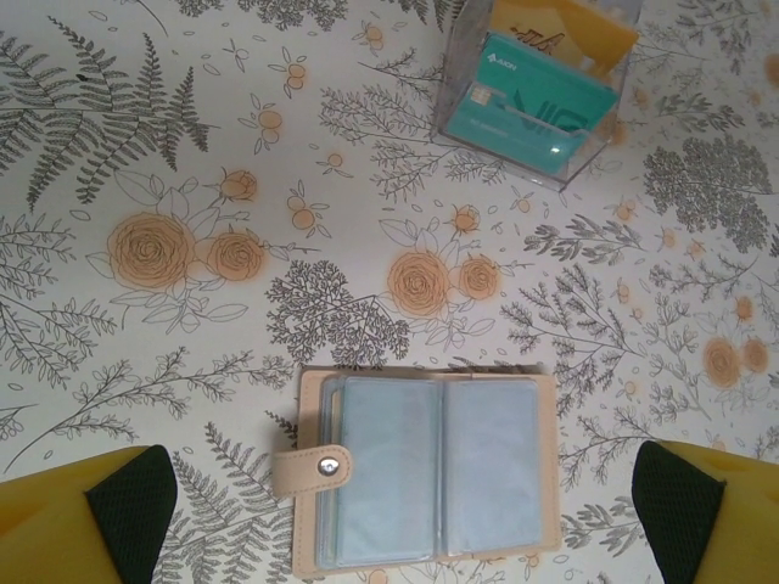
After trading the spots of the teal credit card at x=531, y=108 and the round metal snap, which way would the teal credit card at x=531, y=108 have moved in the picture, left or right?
left
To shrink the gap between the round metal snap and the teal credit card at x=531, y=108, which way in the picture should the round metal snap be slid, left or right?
right
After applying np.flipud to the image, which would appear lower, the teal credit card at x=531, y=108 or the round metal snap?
the teal credit card
